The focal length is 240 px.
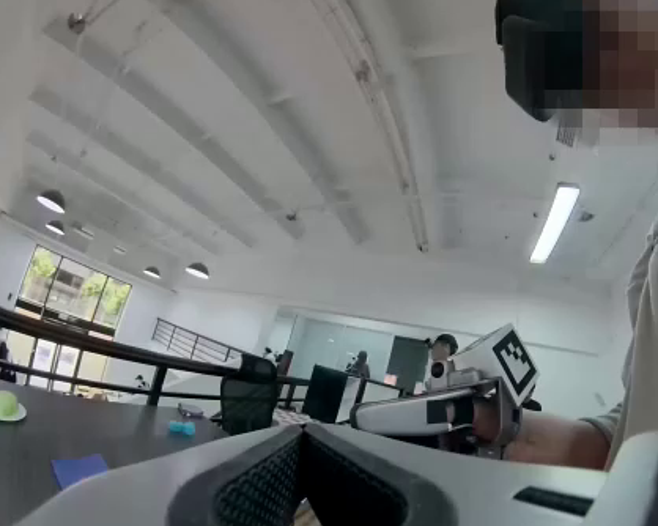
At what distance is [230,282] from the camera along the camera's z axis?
16.377ft

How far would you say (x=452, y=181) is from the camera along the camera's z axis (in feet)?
7.630

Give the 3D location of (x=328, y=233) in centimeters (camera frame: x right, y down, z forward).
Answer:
(-1.2, -50.4, 412.7)

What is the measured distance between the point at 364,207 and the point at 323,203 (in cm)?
55.7

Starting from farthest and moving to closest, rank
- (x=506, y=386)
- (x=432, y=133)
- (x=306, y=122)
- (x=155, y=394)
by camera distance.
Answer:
(x=306, y=122), (x=432, y=133), (x=155, y=394), (x=506, y=386)

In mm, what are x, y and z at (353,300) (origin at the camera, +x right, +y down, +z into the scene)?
(388, 575, 3704)

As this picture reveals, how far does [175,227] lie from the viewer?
172.83 inches

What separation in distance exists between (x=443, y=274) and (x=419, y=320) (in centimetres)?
73.1

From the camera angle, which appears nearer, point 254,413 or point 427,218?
point 254,413

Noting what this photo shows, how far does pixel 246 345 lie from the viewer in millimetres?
4257

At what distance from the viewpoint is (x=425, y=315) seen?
3128 millimetres

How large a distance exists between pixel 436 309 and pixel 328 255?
2.019 metres

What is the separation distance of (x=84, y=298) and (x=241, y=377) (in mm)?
5908

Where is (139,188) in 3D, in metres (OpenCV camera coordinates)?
(-3.311, -1.488, 3.500)

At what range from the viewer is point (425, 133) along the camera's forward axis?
6.393 ft

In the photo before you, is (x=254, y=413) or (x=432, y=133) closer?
(x=254, y=413)

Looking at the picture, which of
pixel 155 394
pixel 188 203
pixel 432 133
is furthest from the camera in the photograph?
pixel 188 203

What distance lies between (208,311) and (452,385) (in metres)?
5.599

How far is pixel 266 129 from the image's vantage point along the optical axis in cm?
250.0

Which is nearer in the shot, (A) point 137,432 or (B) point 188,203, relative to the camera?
(A) point 137,432

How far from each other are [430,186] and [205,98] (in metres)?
2.556

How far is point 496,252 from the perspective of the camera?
3023 millimetres

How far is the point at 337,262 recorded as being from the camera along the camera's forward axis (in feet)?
13.498
